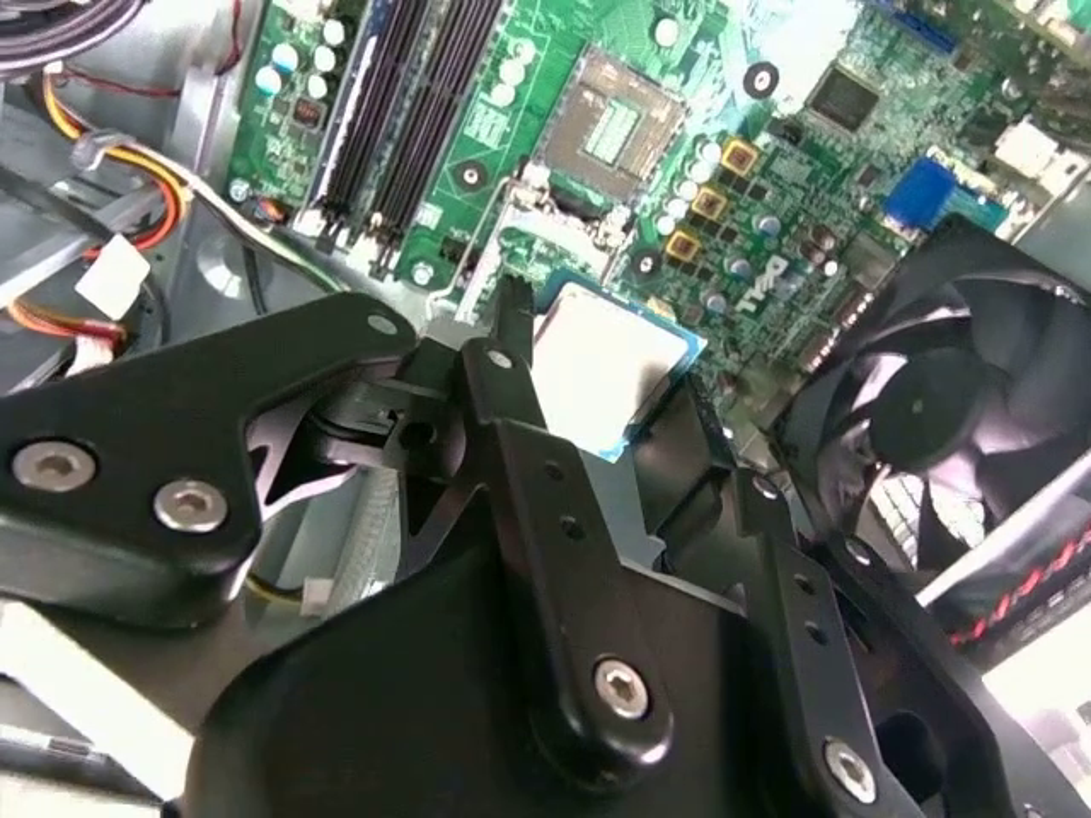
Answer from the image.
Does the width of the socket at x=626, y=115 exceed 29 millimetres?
Yep.
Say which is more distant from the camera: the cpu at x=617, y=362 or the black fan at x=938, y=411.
The black fan.
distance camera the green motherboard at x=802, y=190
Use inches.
About 9.9 inches.
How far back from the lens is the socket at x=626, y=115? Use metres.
About 0.233 metres.
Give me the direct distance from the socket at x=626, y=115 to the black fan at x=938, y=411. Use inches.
About 5.5 inches.
